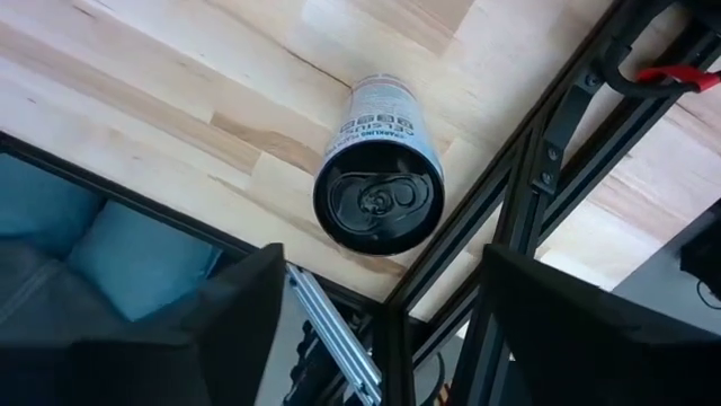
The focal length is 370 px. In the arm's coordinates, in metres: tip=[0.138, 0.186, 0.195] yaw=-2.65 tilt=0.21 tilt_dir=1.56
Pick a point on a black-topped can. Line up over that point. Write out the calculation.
Black-topped can: pixel (379, 196)
Where the gripper would land: (396, 185)
Error right in the picture ≈ -0.007 m
Error up in the picture ≈ -0.005 m
Picture right, in the arm's axes = (cos(yaw), sin(yaw)) = (cos(-2.65), sin(-2.65)) = (-0.882, -0.472)
Picture up, in the arm's axes = (-sin(yaw), cos(yaw)) = (0.472, -0.882)
Move = error right · picture right + error up · picture up = -0.007 · (-0.882, -0.472) + (-0.005) · (0.472, -0.882) = (0.004, 0.008) m
New position = tip + move = (0.138, 0.186) + (0.004, 0.008) = (0.142, 0.194) m
Distance to move = √(0.004² + 0.008²) = 0.009 m
Lined up before the move (within 0.02 m)? 0.009 < 0.02, so yes
